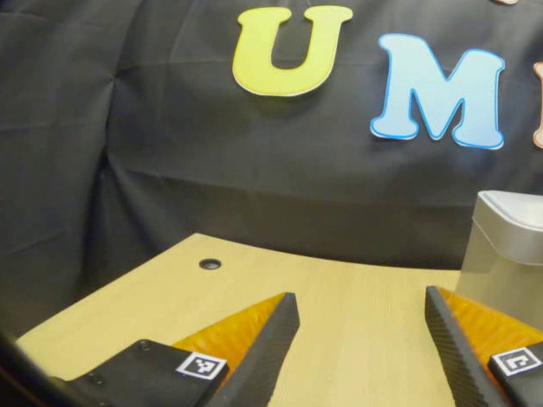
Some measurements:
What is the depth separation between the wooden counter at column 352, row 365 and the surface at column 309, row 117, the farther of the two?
29.5 cm

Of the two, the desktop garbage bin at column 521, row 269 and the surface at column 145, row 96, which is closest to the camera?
the desktop garbage bin at column 521, row 269

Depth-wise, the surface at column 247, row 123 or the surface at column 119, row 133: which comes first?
the surface at column 247, row 123

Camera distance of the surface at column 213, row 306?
55.4 cm

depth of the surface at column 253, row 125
73.2 cm

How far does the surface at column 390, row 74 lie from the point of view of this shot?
58.2 cm

